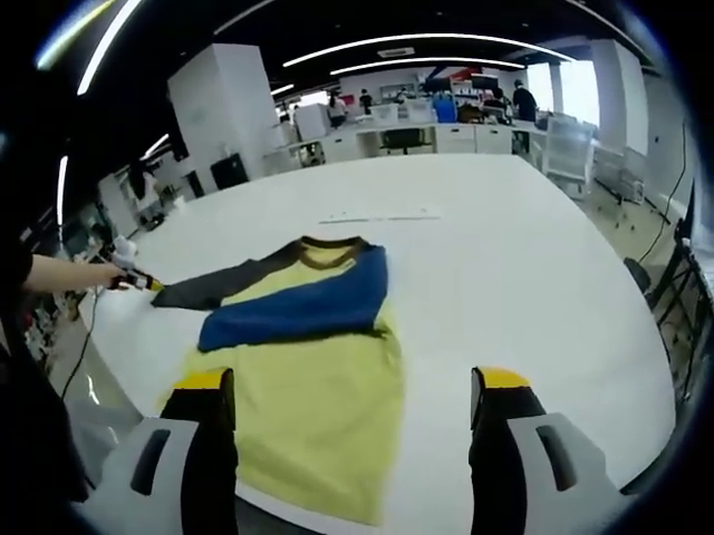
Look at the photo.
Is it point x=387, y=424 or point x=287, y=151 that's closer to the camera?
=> Point x=387, y=424
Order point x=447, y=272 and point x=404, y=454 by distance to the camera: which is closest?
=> Point x=404, y=454
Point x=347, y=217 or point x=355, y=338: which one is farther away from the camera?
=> Point x=347, y=217
